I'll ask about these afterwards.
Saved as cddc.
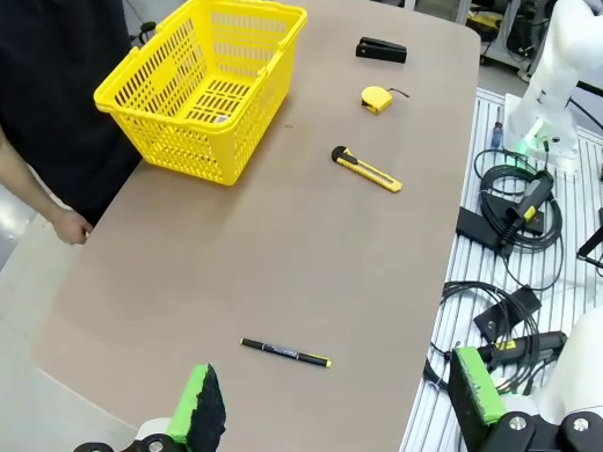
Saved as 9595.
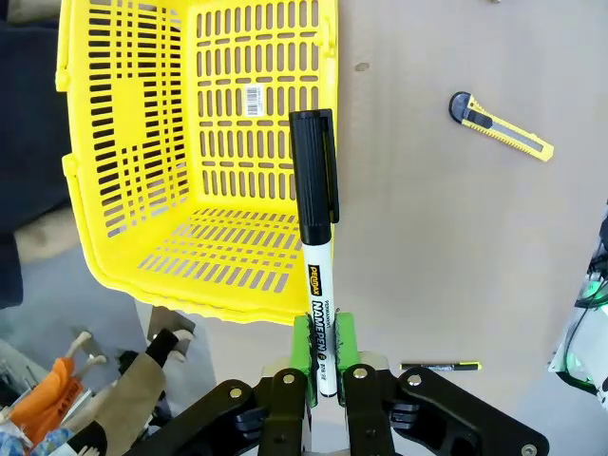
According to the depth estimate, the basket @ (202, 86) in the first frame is 34 inches from the camera.
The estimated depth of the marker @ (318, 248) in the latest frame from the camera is 5 inches.
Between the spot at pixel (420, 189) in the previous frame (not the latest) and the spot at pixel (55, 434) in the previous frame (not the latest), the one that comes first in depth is the spot at pixel (420, 189) in the previous frame (not the latest).
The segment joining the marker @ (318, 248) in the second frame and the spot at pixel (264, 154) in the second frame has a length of 13 inches.
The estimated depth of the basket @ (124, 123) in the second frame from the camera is 13 inches.
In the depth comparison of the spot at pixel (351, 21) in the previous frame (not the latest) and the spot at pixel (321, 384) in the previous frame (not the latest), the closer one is the spot at pixel (321, 384) in the previous frame (not the latest).
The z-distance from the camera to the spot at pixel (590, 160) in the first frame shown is 39 inches.
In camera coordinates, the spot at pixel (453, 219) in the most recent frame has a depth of 16 inches.
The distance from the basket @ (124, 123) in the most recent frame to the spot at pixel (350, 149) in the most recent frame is 10 inches.
